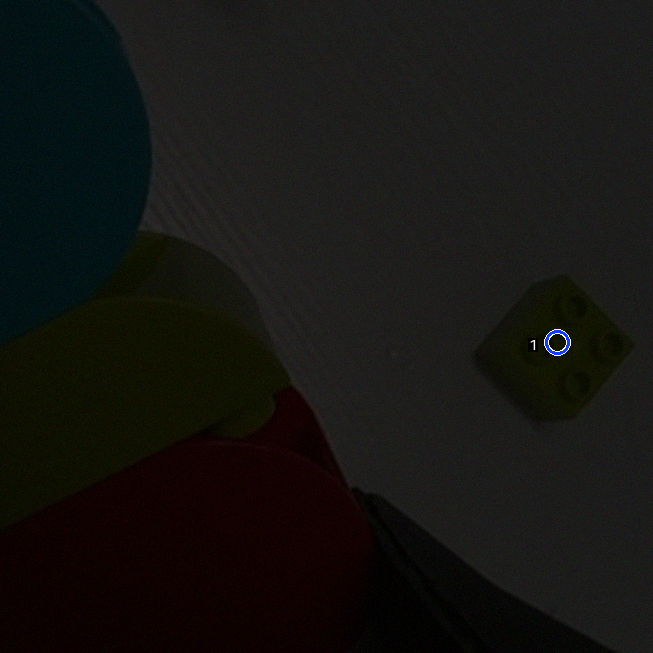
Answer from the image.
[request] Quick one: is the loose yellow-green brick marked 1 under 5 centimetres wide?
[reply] yes
